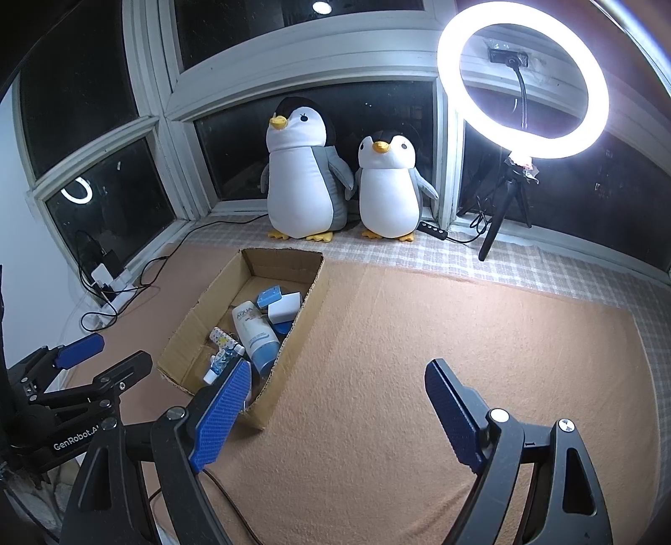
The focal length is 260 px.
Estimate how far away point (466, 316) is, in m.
0.35
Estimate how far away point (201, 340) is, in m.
0.36
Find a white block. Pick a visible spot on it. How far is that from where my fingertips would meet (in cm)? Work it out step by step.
Where the fingertips would meet: at (338, 362), depth ≈ 12.9 cm
White block: at (285, 309), depth ≈ 34.4 cm
Forward = object depth − fingertip depth = 34.4 − 12.9 = 21.5 cm
Right of the fingertips ≈ -7.0 cm
Down from the fingertips ≈ -1.2 cm
Total distance = √(forward² + right² + down²) = √(21.5² + (-7.0)² + (-1.2)²) = 22.6 cm
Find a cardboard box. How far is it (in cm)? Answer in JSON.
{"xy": [255, 269], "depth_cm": 45.5}
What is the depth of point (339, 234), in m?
0.54
